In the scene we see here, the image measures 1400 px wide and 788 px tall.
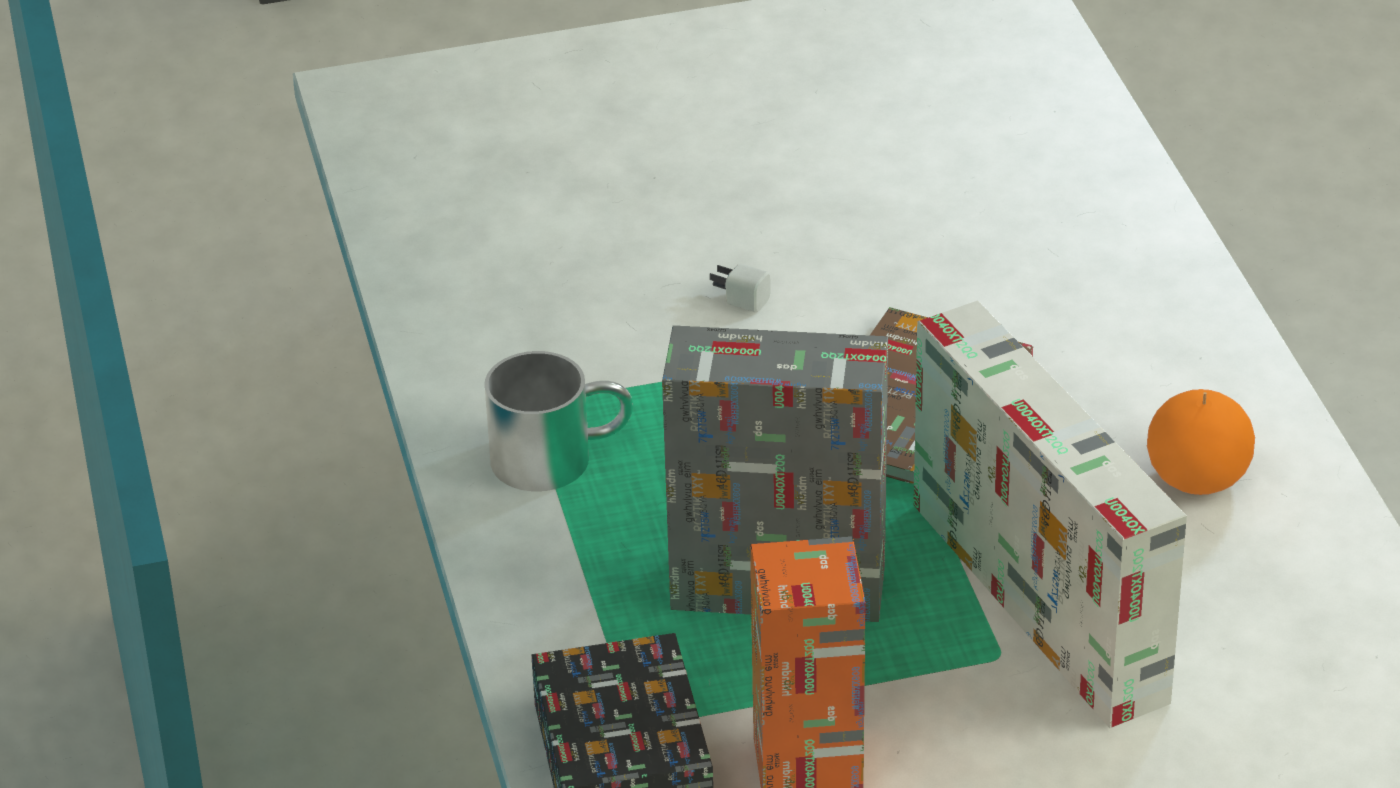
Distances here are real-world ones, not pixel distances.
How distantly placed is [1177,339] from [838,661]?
60.6 centimetres

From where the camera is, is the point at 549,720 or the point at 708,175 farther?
the point at 708,175

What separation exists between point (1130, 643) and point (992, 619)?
16.2 centimetres

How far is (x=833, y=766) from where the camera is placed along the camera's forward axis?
98.23 inches

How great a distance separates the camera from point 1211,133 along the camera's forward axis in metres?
4.197

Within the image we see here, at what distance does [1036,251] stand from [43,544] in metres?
1.196

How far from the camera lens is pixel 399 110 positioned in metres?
3.190

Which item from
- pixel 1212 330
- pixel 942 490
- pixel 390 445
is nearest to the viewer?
pixel 942 490

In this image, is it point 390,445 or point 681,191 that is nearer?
point 681,191

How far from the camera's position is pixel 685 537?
2625mm

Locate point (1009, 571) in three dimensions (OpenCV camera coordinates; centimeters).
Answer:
(22.7, 13.0, 263.6)

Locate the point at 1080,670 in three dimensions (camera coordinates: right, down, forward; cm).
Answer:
(27.3, 19.9, 257.9)

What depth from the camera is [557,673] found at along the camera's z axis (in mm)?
2548

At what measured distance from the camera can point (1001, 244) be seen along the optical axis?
3.017 metres

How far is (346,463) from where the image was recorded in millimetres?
3765

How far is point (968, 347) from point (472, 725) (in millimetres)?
1000

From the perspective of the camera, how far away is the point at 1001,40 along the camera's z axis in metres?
3.256
